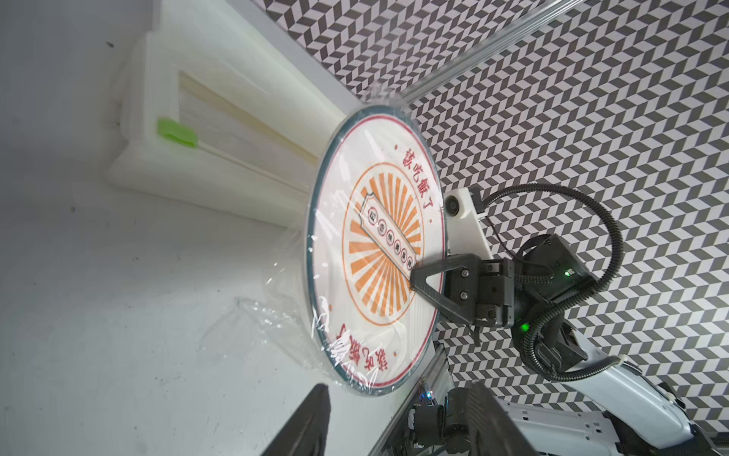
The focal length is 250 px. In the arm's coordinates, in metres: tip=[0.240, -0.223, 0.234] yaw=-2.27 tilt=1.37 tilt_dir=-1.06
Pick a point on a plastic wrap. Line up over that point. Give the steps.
Plastic wrap: pixel (343, 314)
Going straight down, the gripper lands at: (107, 418)
Error right in the image: about 0.022 m
Error up in the image: about 0.039 m
Image right, in the arm's axes = (cos(yaw), sin(yaw)) = (cos(-2.27), sin(-2.27)) = (-0.644, -0.765)
Image up, in the arm's axes = (-sin(yaw), cos(yaw)) = (0.765, -0.644)
Move = error right * image right + error up * image up = 0.022 * (-0.644, -0.765) + 0.039 * (0.765, -0.644) = (0.016, -0.042) m
New position = tip + move = (0.240, -0.223) + (0.016, -0.042) = (0.256, -0.265) m
Length of the move = sqrt(0.016^2 + (-0.042)^2) = 0.045 m
Lined up already (within 0.02 m)? 0.045 >= 0.02, so no
